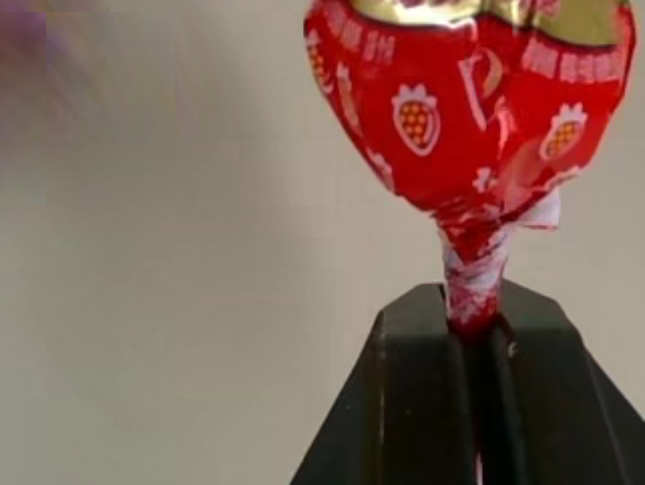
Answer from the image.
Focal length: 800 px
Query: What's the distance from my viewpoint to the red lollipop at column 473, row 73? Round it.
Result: 7 cm
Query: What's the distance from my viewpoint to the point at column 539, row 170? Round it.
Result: 7 cm
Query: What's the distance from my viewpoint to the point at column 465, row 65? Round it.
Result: 7 cm
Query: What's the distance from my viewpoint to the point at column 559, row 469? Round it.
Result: 6 cm
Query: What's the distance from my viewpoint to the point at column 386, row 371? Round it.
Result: 7 cm
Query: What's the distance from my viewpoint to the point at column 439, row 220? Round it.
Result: 7 cm
